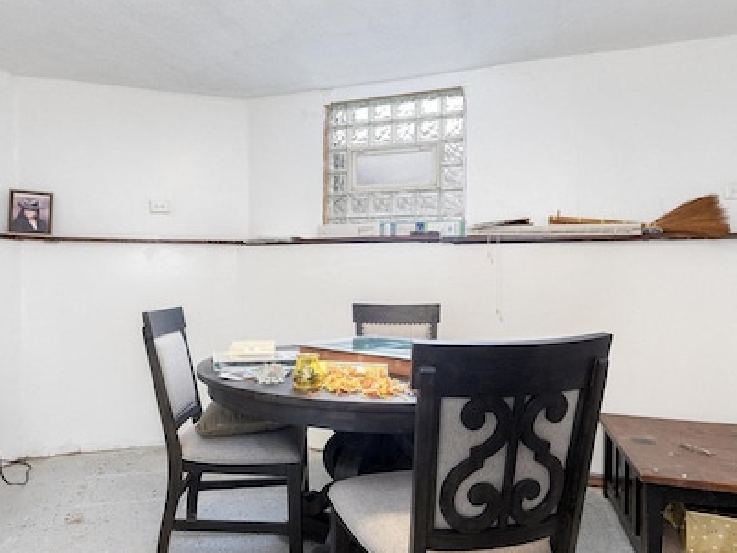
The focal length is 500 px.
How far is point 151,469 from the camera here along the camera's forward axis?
105 inches

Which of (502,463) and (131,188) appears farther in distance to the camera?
(131,188)

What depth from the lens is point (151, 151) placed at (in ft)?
10.2

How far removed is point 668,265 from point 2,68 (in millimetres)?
3793

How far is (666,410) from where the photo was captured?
2.68 meters

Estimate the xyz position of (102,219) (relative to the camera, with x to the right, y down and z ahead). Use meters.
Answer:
(-1.69, -0.36, 2.99)

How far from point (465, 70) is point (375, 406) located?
2.35m

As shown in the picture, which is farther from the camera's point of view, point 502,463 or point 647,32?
point 647,32

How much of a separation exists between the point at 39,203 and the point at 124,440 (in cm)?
154

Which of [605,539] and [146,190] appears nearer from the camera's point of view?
[605,539]

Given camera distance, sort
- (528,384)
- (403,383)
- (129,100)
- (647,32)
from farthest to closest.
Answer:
(129,100), (647,32), (403,383), (528,384)

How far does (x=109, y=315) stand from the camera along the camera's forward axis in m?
2.92

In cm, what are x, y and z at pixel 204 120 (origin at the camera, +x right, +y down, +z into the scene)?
(-111, -104, 323)

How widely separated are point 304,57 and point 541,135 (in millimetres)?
1387

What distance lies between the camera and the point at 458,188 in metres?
3.07

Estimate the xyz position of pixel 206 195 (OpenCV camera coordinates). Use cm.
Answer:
(-109, -54, 324)

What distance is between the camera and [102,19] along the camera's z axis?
2.21 meters

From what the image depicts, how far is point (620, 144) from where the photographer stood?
9.14ft

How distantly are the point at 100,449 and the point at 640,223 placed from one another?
3.33 meters

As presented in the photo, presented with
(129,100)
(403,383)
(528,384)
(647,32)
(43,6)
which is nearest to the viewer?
(528,384)

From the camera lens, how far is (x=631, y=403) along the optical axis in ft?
8.92

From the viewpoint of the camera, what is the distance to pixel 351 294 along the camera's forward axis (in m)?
3.06

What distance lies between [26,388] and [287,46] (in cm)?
246
